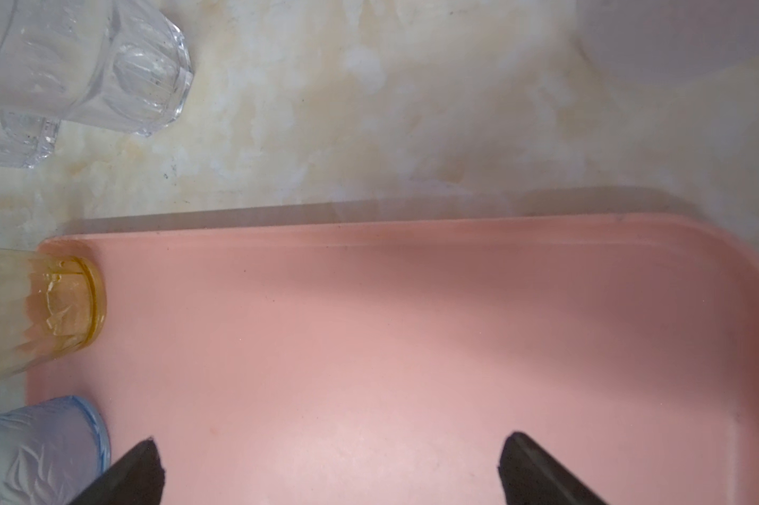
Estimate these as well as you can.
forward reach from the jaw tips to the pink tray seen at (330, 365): 2.8 in
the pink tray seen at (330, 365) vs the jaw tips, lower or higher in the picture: higher
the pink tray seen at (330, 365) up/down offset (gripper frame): 1.5 in down
